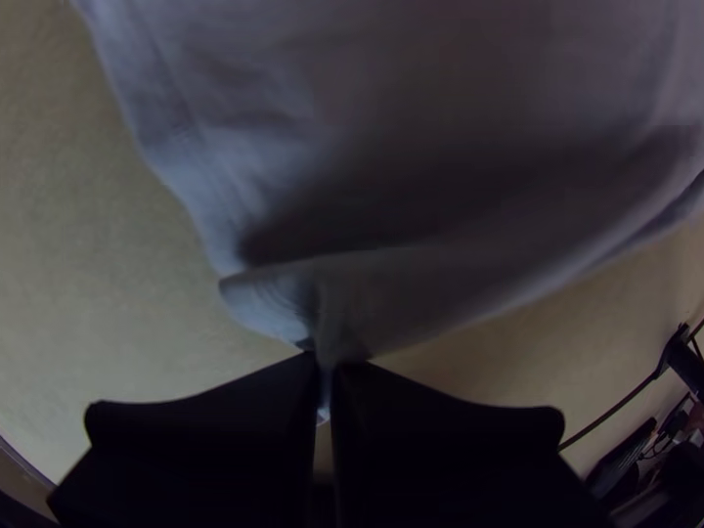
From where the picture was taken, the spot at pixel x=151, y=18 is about 7.0cm away.
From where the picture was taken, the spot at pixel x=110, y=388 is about 12.8cm away.
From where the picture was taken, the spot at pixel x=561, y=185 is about 11.6cm away.
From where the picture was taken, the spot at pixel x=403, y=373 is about 14.6cm away.
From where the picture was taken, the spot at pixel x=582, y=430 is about 21.1cm away.
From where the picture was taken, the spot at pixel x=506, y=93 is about 10.0cm away.
